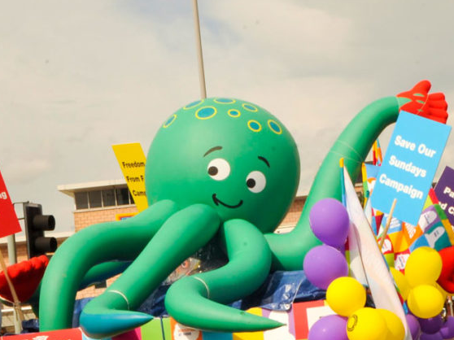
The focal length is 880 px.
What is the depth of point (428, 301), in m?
5.25
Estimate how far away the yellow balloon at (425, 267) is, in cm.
539.5
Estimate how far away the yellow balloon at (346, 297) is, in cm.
470.3
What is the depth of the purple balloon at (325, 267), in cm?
491.0
